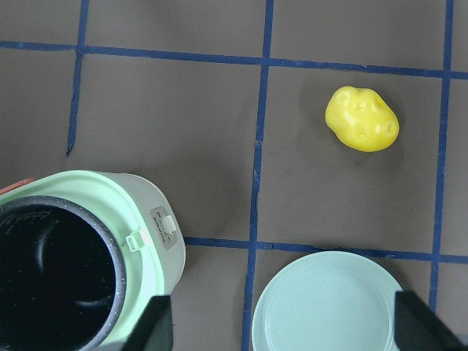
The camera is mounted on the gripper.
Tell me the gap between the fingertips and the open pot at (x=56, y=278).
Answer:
35.5 cm
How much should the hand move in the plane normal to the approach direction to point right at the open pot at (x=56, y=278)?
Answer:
23.8 cm left / 9.1 cm down
